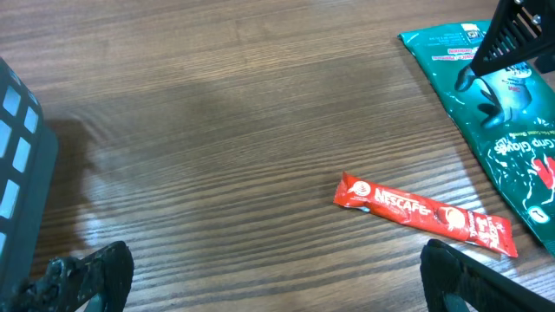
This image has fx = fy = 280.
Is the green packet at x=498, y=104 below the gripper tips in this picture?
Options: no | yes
no
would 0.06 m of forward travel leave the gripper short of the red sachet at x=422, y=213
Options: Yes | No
Yes
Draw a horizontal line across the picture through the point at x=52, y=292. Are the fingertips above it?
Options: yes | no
yes
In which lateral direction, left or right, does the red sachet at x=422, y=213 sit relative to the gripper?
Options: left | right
right
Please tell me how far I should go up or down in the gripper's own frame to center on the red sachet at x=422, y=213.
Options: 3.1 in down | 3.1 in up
3.1 in down
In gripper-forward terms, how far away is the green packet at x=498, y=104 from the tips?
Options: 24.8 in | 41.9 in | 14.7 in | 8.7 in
8.7 in
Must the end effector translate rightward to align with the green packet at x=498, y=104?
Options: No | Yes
Yes
